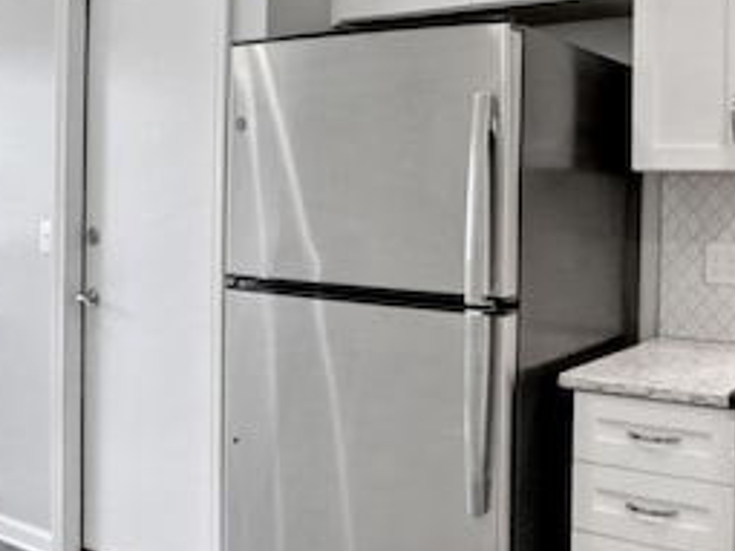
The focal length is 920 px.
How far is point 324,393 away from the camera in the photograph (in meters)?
2.48

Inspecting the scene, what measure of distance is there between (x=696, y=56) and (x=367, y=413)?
1.27m

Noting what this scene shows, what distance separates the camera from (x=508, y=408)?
7.22 ft

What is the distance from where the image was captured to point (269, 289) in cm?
259

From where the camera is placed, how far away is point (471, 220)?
84.9 inches

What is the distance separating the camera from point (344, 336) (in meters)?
2.42

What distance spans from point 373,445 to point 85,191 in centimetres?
180

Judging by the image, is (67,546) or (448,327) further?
(67,546)

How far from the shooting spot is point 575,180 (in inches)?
95.4

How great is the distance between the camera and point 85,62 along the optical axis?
3.60 metres

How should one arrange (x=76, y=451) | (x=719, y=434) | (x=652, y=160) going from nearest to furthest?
1. (x=719, y=434)
2. (x=652, y=160)
3. (x=76, y=451)

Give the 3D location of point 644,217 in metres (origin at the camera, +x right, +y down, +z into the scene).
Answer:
(0.88, -0.18, 2.81)

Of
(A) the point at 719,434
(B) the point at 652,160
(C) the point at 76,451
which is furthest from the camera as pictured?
(C) the point at 76,451

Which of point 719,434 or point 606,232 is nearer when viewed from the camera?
point 719,434

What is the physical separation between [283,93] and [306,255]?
437mm

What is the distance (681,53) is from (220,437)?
1864 millimetres

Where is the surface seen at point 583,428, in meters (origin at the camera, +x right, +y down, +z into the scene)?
(0.54, 0.37, 2.26)

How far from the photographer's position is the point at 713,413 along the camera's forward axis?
206 cm

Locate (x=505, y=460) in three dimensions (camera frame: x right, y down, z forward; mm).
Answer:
(336, 430, 2205)

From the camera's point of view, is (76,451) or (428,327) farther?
(76,451)

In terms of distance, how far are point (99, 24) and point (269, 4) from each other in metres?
0.97

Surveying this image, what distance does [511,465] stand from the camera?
2220 millimetres

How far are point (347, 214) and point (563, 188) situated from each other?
567mm
